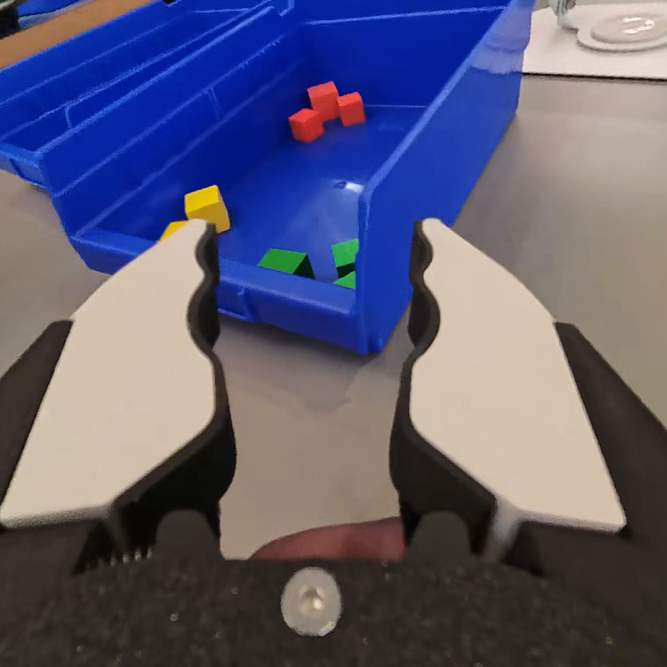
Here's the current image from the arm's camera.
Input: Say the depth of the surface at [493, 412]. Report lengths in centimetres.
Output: 7.7 cm.
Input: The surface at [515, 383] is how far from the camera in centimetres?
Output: 8.2 cm.
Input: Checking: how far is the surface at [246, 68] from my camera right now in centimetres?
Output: 36.9 cm.
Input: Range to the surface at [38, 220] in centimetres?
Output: 42.9 cm.
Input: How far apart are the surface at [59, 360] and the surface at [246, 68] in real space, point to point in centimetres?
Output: 36.2 cm.
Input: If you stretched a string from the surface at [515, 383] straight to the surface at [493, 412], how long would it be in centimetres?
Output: 0.8 cm.
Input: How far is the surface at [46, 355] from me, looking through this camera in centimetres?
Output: 8.3 cm.
